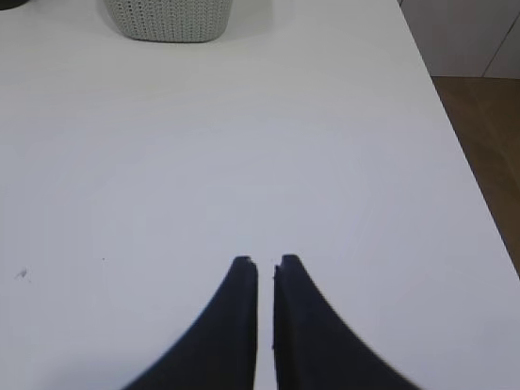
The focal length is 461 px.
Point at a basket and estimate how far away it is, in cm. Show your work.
Pixel: (168, 7)
Opposite edges: (104, 3), (231, 3)
Span in the image = 231 - 104 = 127 px
True span ≈ 13.4 cm
Depth = focal length · true span / span in the image = 461 · 13.4 / 127 = 48.6 cm
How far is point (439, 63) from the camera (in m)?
1.561
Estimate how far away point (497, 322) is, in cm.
35.7
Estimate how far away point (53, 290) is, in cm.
33.9
